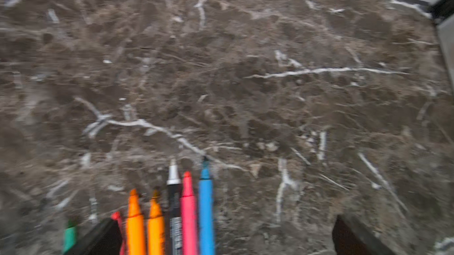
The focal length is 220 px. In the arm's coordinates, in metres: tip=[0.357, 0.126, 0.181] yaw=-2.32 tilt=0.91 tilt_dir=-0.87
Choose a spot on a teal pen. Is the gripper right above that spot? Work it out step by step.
Teal pen: at (206, 221)
Spot straight below the gripper: (204, 219)
Error right in the picture ≈ 0.001 m
Error up in the picture ≈ -0.001 m
Picture right, in the arm's axes = (cos(yaw), sin(yaw)) = (cos(-2.32), sin(-2.32)) = (-0.681, -0.732)
Picture up, in the arm's axes = (-sin(yaw), cos(yaw)) = (0.732, -0.681)
Move = error right * picture right + error up * picture up = 0.001 * (-0.681, -0.732) + (-0.001) * (0.732, -0.681) = (-0.001, 0.000) m
Goal = tip + move = (0.357, 0.126) + (-0.001, 0.000) = (0.356, 0.126) m
Distance to move = sqrt((-0.001)^2 + 0.000^2) = 0.001 m
Lined up (within 0.02 m)? 0.001 < 0.02, so yes
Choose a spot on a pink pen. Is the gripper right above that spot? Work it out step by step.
Pink pen: at (188, 202)
Spot straight below the gripper: (204, 219)
Error right in the picture ≈ -0.018 m
Error up in the picture ≈ 0.016 m
Picture right, in the arm's axes = (cos(yaw), sin(yaw)) = (cos(-2.32), sin(-2.32)) = (-0.681, -0.732)
Picture up, in the arm's axes = (-sin(yaw), cos(yaw)) = (0.732, -0.681)
Move = error right * picture right + error up * picture up = -0.018 * (-0.681, -0.732) + 0.016 * (0.732, -0.681) = (0.024, 0.002) m
Goal = tip + move = (0.357, 0.126) + (0.024, 0.002) = (0.381, 0.128) m
Distance to move = sqrt(0.024^2 + 0.002^2) = 0.024 m
Lined up (within 0.02 m)? 0.024 >= 0.02, so no
